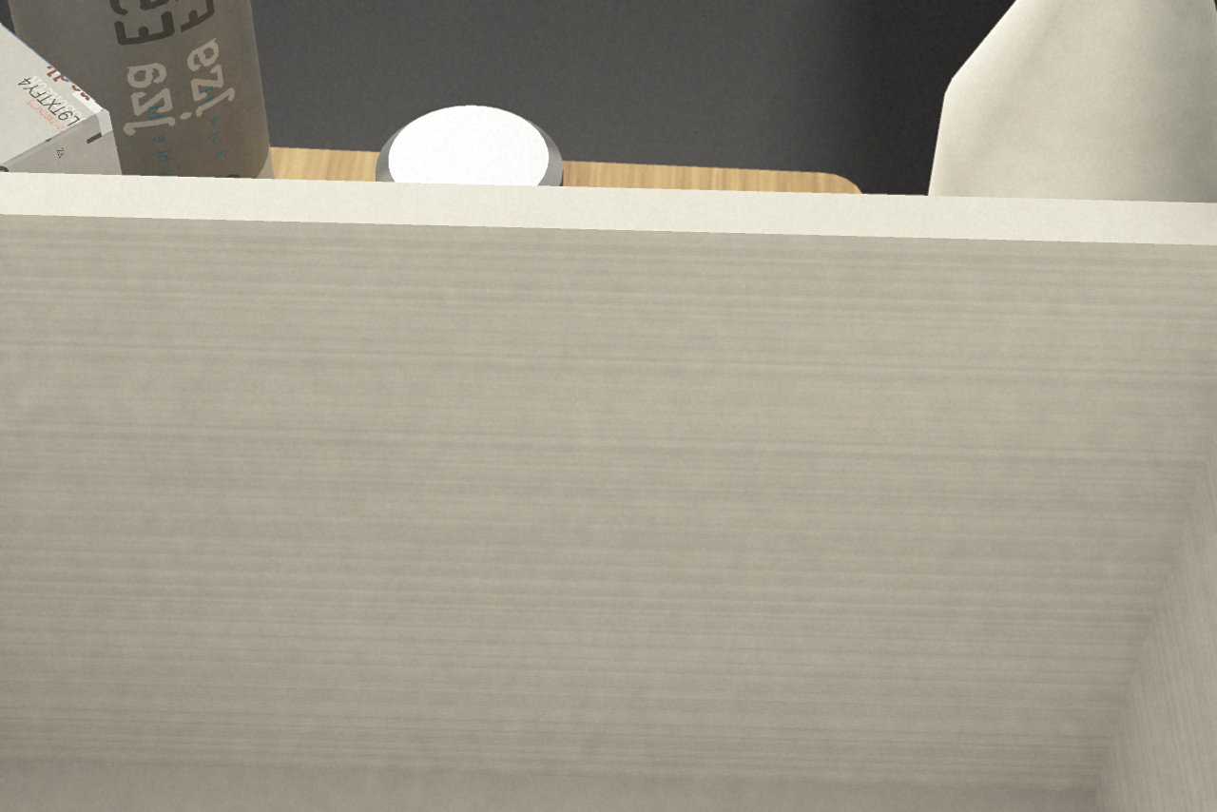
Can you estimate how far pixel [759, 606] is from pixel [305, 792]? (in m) 0.151
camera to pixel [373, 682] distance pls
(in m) 0.587
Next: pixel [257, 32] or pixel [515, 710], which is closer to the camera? pixel [515, 710]
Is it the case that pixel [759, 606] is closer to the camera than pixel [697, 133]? Yes.
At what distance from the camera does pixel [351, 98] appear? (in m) 2.040
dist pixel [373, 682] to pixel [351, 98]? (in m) 1.510
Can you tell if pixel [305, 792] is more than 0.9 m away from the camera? No.
